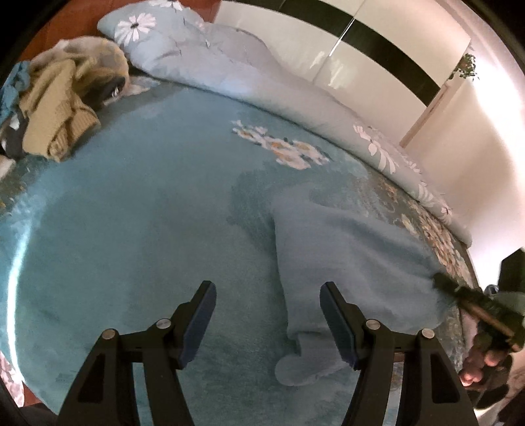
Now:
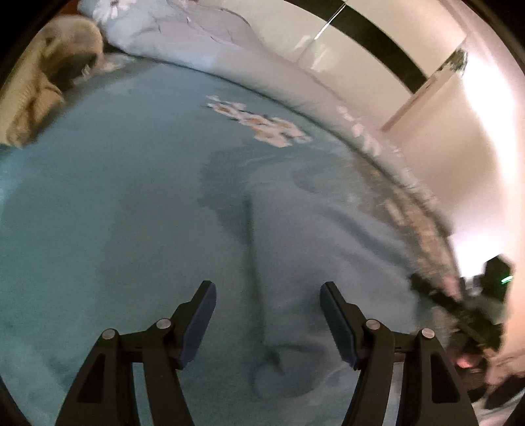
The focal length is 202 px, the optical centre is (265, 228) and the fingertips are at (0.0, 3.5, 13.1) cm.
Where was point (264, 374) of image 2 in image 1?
[285, 364]
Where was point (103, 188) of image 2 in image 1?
[137, 204]
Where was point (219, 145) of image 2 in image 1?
[242, 167]
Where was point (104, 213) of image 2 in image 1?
[138, 226]
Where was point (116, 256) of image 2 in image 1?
[150, 264]
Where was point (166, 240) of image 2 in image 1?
[197, 252]
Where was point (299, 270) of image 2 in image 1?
[318, 276]
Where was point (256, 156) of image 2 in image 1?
[278, 178]
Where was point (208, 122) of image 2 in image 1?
[232, 146]
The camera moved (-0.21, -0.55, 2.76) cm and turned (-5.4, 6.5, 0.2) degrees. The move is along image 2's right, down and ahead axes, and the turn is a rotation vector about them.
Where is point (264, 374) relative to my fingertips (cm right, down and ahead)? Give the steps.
Same point in image 1: (285, 364)
Lens distortion: noticeable, but triangulation still works here
Without the rotation = (285, 364) rotated by (5.4, -6.5, -0.2) degrees = (262, 337)
Disparity in y = 337 - 374 = -37 px
Pixels from centre = 337 - 228 = 109 px
Depth = (focal length * move down - pixels from centre * move ahead) / disparity = (202 * (-0.55) - 109 * 2.76) / (-37) = (-111.1 - 300.84) / (-37) = -411.94 / (-37) = 11.1 cm
Right of the camera ≈ 0.0 cm
Down from the camera ≈ 9.9 cm
Offset = (right, down, depth) - fingertips = (0.0, 9.9, 11.1) - (0.0, 3.5, 13.1) = (0.0, 6.4, -2.0) cm
Between the fingers? no
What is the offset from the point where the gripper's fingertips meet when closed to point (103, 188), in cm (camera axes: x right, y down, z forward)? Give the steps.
Same point in image 1: (137, 204)
Lens distortion: too large to triangulate
Estimated depth ≈ 14.0 cm
Right of the camera ≈ -15.1 cm
Down from the camera ≈ -3.8 cm
Offset = (right, down, depth) - fingertips = (-15.1, -3.8, 14.0) - (0.0, 3.5, 13.1) = (-15.1, -7.3, 0.9) cm
Between the fingers? no
